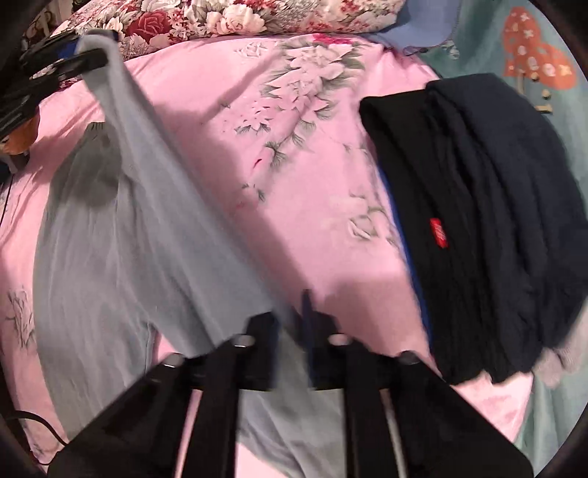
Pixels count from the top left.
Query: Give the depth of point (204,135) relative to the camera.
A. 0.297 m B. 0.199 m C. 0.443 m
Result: B
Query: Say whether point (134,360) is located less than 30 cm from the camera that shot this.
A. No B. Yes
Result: B
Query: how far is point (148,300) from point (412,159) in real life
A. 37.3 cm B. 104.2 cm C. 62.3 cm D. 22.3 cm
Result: D
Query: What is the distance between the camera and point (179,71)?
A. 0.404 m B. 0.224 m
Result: B
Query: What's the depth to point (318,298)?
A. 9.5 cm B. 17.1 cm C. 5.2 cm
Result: B
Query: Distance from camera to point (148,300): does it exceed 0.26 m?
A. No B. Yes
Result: A
